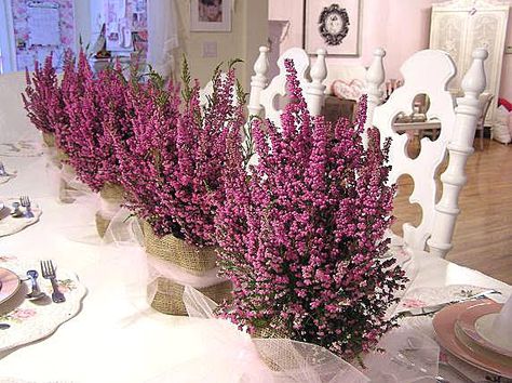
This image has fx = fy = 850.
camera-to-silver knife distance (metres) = 1.3
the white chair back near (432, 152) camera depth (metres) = 1.7
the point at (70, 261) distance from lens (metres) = 1.5
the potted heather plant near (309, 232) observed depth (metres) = 1.0
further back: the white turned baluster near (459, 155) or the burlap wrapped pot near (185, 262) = white turned baluster
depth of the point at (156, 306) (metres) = 1.3
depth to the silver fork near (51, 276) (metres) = 1.4
